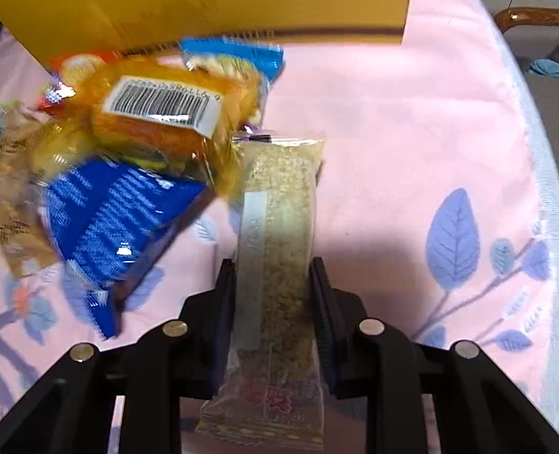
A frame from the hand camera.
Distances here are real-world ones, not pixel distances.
1. What is the direct line distance between pixel [149, 228] and pixel [73, 37]?
around 0.185 metres
2. What is the direct line distance between pixel [335, 250] and pixel [368, 92]?
around 0.101 metres
3. What is the direct line distance between pixel [256, 179] and pixel [493, 120]?
around 0.155 metres
4. depth from camera for pixel [335, 250]
around 0.158 metres
5. I'm checking: pixel [256, 179] further than 0.065 metres from the camera?
yes
6. Out of pixel [368, 92] and pixel [149, 228], which is closer in?
pixel [149, 228]
